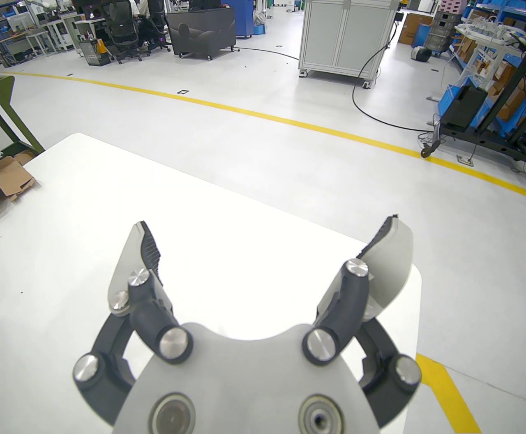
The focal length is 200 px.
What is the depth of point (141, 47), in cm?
306.8
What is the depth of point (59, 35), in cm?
255.0
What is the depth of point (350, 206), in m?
1.174
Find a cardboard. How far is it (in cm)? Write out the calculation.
Pixel: (409, 27)
Edges: (411, 44), (419, 14)
Span in pixels = sqrt((419 - 411)^2 + (44 - 14)^2) = 31 px
True span ≈ 58.0 cm
Distance from the camera = focal length * true span / span in pixels = 200 * 58.0 / 31 = 374.2 cm
